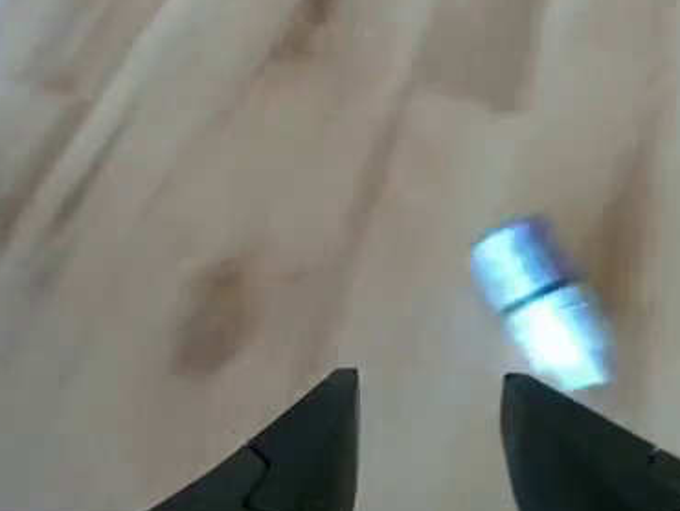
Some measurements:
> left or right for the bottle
right
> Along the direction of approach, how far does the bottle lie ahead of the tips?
5.3cm
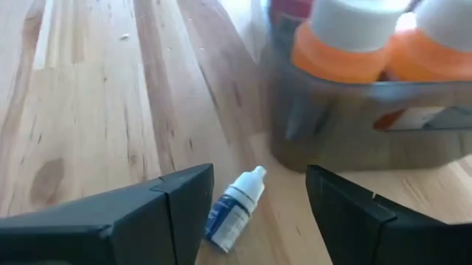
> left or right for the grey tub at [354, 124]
right
